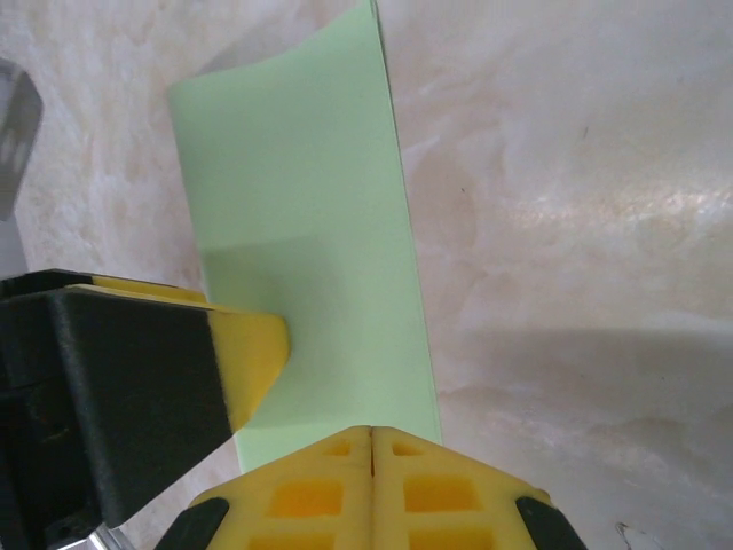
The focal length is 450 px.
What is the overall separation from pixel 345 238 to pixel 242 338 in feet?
0.141

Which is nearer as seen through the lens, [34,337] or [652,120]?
[652,120]

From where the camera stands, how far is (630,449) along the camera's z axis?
93mm

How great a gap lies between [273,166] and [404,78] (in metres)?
0.063

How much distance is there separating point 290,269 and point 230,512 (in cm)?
11.0

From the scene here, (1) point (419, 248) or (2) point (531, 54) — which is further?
(1) point (419, 248)

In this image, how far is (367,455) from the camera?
3.02 inches

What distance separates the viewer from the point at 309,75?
0.451 feet

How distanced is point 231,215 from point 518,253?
4.88 inches

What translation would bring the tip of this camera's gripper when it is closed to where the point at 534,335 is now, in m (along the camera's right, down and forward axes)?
(0.038, -0.023, 0.009)

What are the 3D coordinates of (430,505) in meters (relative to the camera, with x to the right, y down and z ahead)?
(0.010, 0.036, 0.072)

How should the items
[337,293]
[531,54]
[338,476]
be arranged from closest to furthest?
1. [338,476]
2. [531,54]
3. [337,293]

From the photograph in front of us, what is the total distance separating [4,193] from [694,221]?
0.187 meters

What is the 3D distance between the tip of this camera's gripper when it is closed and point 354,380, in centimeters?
5.8

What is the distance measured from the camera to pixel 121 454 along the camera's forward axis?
11.0cm

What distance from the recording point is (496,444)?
116 millimetres

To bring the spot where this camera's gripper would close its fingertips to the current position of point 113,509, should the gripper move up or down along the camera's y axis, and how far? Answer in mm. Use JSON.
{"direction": "down", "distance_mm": 21}

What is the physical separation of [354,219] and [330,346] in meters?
0.047

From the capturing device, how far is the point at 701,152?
2.95 inches

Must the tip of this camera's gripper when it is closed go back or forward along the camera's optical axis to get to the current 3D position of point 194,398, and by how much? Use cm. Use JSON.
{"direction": "forward", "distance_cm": 2.6}

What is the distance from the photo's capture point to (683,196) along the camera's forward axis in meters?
0.078

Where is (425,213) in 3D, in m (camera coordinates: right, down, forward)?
(0.015, -0.017, 0.117)

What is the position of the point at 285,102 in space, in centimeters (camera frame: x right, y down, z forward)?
(-2.7, -5.8, 14.8)

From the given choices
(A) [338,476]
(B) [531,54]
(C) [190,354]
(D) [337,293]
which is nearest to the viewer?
(A) [338,476]

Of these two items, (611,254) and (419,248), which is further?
(419,248)

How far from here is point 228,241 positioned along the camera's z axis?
191mm

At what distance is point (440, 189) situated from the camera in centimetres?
11.3
